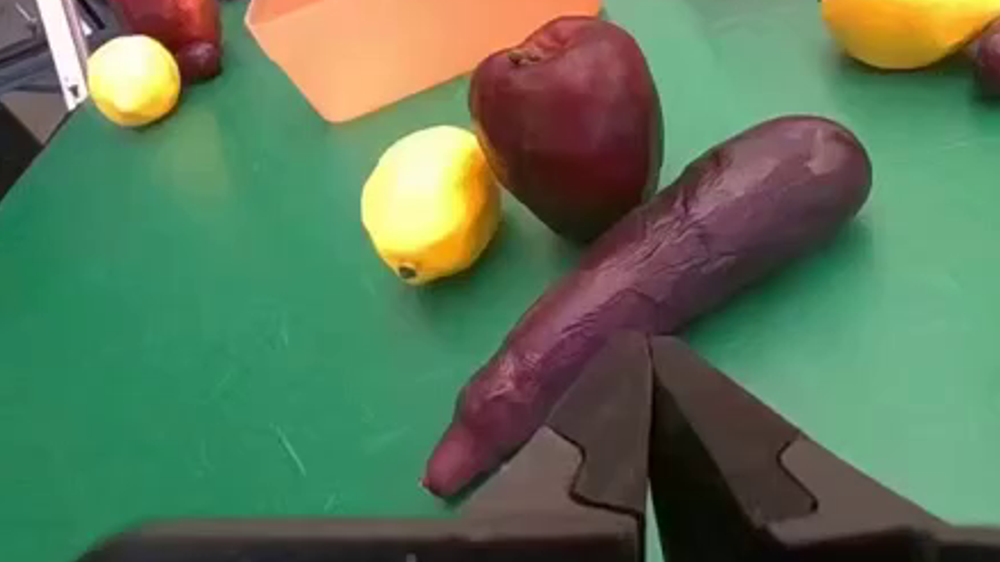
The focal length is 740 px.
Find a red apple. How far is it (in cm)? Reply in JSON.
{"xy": [562, 92], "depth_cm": 22.8}
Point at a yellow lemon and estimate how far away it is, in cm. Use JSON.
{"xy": [131, 67], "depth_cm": 46.7}
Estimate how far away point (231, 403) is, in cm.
26.9
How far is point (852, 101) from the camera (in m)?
0.29
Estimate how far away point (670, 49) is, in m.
0.36
